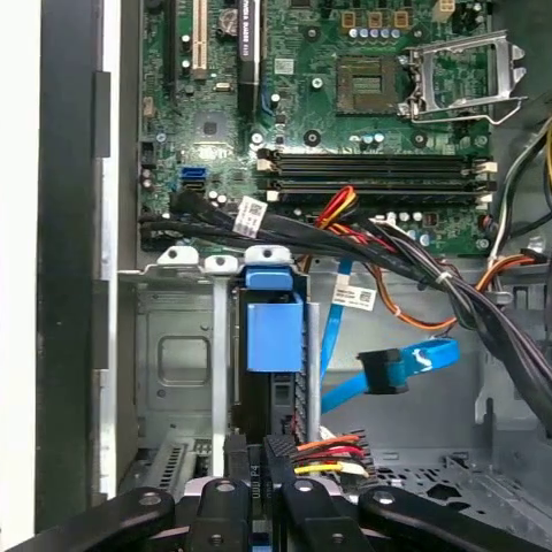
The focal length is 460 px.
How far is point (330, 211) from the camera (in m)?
0.255
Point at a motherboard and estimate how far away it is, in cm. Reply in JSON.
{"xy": [277, 100], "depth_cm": 30.9}
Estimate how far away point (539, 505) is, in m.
0.262
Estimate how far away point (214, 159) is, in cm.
31.8
